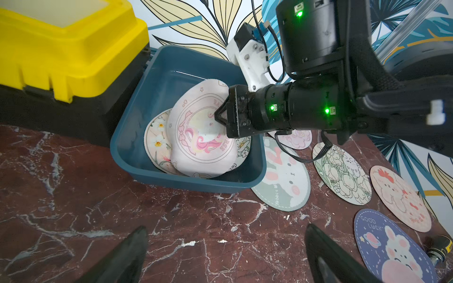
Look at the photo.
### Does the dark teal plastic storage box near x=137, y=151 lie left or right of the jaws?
left

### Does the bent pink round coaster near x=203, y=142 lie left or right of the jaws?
left

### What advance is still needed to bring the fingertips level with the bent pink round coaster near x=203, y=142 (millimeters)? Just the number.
206

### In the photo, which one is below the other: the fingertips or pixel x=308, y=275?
Pixel x=308, y=275

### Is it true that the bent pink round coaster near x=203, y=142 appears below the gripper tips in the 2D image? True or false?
False

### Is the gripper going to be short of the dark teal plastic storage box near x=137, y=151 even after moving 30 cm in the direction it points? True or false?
False

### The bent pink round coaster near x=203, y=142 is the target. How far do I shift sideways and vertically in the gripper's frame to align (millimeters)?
left by 43 and down by 51

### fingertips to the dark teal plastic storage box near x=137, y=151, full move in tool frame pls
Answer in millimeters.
left by 163, down by 61 and forward by 190

